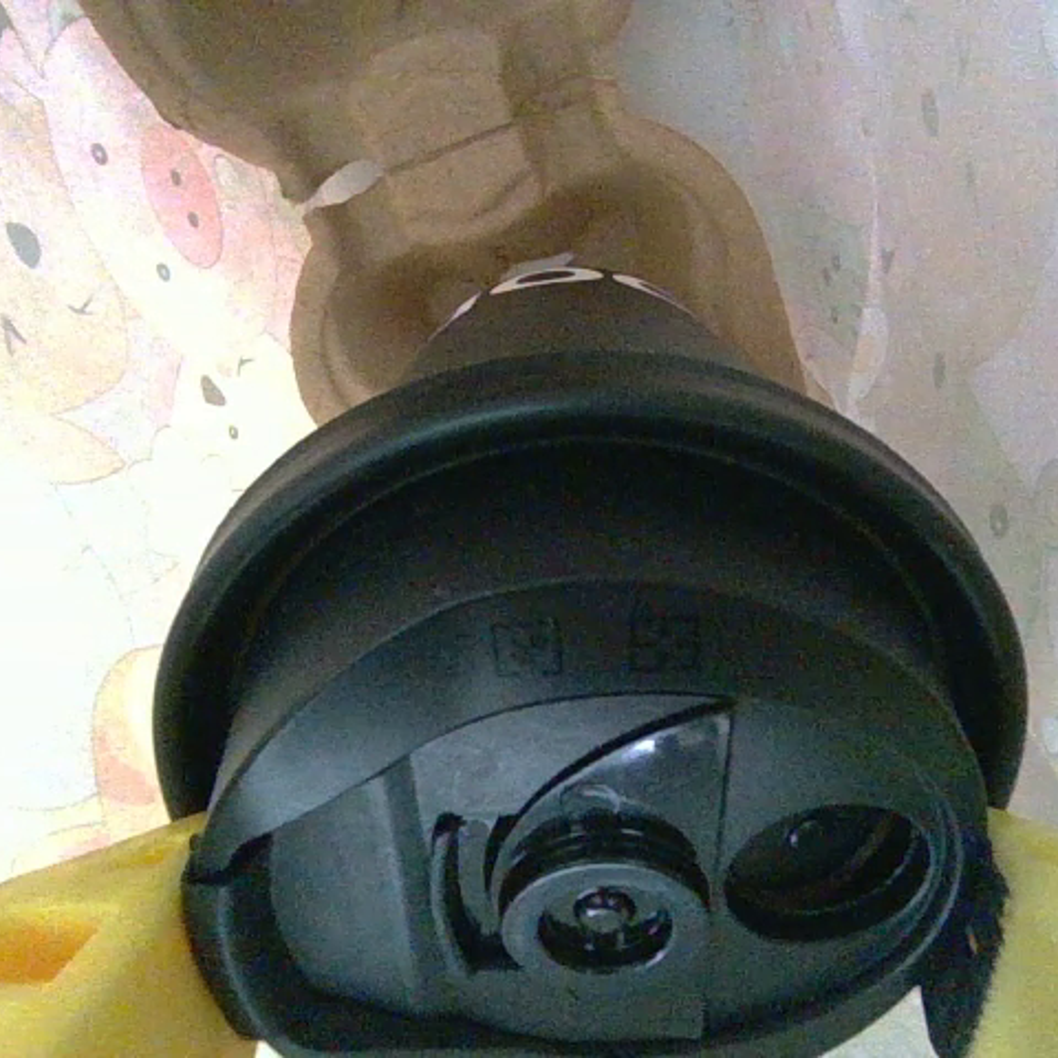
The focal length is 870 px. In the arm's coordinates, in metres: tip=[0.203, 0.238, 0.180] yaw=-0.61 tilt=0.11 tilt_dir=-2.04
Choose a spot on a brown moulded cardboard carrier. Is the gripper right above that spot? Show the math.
Brown moulded cardboard carrier: pixel (490, 122)
Going straight down, the gripper lands at: (589, 858)
Error right in the picture ~ -0.017 m
Error up in the picture ~ 0.055 m
Picture right, in the arm's axes = (cos(yaw), sin(yaw)) = (cos(-0.61), sin(-0.61)) = (0.820, -0.573)
Picture up, in the arm's axes = (-sin(yaw), cos(yaw)) = (0.573, 0.820)
Move = error right * picture right + error up * picture up = -0.017 * (0.820, -0.573) + 0.055 * (0.573, 0.820) = (0.018, 0.055) m
New position = tip + move = (0.203, 0.238) + (0.018, 0.055) = (0.221, 0.293) m
Length of the move = sqrt(0.018**2 + 0.055**2) = 0.058 m
Lined up (within 0.02 m)? 0.058 >= 0.02, so no
